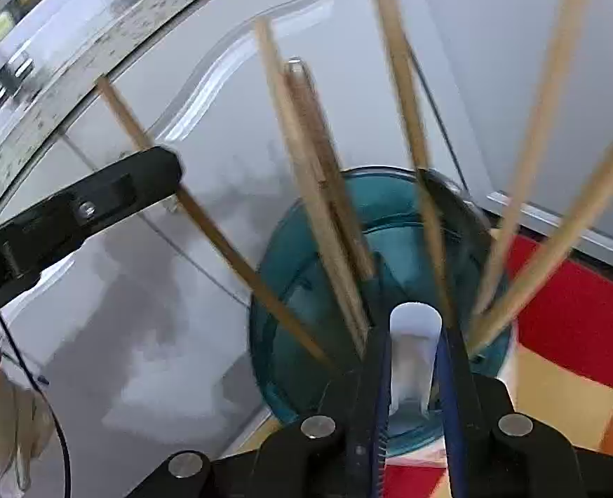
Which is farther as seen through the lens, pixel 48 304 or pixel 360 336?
pixel 48 304

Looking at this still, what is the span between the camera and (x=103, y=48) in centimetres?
38.9

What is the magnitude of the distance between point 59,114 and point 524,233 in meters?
0.832

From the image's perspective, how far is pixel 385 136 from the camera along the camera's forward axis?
0.690m

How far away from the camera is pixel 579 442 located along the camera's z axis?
0.632 feet

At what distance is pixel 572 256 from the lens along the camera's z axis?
2.343ft

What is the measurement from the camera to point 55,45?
78.0 centimetres

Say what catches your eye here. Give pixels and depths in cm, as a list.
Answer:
- teal utensil holder (325, 290): 22.7 cm
- white handle (414, 353): 11.5 cm

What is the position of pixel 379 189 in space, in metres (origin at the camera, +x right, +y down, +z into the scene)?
(0.034, -0.028, 0.199)

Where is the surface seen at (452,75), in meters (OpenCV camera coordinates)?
(0.219, -0.273, 0.607)

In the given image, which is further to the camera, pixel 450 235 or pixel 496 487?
pixel 450 235

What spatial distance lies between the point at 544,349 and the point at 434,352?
170 millimetres

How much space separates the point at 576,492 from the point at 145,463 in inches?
30.82

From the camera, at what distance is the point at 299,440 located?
0.256ft

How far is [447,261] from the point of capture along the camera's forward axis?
19.2cm

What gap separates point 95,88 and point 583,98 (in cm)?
57.9

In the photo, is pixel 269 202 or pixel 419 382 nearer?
pixel 419 382

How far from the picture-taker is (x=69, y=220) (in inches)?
4.86
